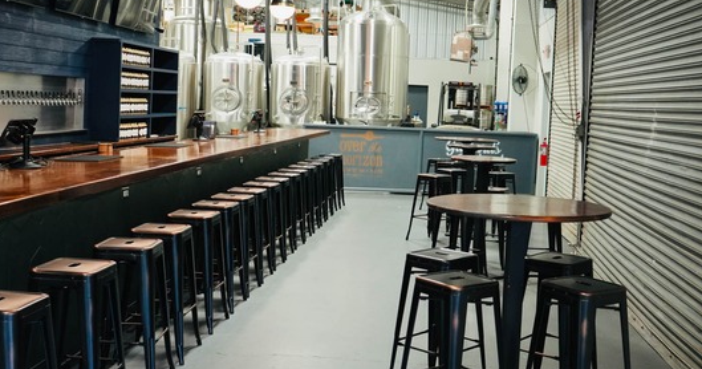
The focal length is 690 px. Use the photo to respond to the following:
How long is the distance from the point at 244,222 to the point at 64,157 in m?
1.21

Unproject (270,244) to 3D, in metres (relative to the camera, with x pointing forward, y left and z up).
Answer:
(5.28, 0.61, -0.45)

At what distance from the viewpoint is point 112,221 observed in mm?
3944

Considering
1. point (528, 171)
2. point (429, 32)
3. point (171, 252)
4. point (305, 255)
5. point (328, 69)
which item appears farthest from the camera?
point (429, 32)

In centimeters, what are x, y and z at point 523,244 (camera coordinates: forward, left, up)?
(295, -75, -26)

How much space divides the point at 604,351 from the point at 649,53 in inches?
75.0

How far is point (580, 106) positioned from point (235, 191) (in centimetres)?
341

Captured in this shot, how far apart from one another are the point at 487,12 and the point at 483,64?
2.27 m

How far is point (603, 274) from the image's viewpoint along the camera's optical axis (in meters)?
5.26

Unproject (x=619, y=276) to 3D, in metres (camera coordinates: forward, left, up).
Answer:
(4.79, -1.89, -0.65)

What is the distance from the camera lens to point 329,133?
32.4 feet

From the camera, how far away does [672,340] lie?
3.63 metres

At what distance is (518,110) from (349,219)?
13.3 feet

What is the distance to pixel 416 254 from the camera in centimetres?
326

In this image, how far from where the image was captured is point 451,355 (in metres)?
2.58

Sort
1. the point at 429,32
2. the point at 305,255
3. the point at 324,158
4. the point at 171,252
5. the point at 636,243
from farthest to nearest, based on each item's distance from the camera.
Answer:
the point at 429,32 > the point at 324,158 > the point at 305,255 > the point at 636,243 > the point at 171,252

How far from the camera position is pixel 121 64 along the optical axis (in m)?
6.89

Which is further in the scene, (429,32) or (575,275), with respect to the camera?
(429,32)

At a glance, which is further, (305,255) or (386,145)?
(386,145)

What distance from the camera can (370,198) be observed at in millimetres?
9537

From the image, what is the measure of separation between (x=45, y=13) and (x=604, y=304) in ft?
17.9

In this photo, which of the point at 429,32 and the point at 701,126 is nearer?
the point at 701,126

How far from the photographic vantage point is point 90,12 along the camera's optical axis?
6.79 m
